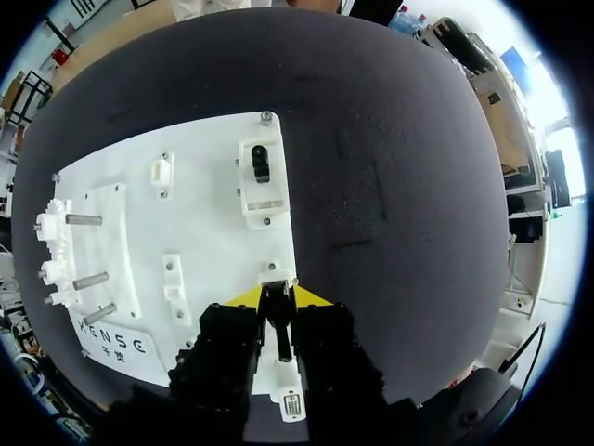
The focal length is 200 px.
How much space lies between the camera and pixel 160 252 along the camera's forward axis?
0.129m

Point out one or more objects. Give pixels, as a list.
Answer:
- narrow black plug [277,321]

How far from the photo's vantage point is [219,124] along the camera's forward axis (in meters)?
0.139

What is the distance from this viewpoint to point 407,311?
0.520 feet

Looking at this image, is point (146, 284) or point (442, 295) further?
point (442, 295)

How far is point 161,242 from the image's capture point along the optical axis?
130 mm

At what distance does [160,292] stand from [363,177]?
196 mm

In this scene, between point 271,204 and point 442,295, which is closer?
point 271,204

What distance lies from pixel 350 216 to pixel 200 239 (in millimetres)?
118

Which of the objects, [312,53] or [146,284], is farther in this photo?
[312,53]

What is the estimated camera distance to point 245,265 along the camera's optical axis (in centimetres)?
13.6

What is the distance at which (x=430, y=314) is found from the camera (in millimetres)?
162

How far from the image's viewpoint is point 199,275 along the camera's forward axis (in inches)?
5.19

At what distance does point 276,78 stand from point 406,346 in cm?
31.9

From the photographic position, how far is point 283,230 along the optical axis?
140 mm

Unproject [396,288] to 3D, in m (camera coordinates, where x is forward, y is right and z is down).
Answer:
(0.158, 0.106, 0.068)

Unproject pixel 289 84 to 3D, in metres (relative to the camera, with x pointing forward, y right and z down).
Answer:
(0.156, 0.003, -0.126)

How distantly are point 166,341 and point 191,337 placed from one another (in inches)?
1.14
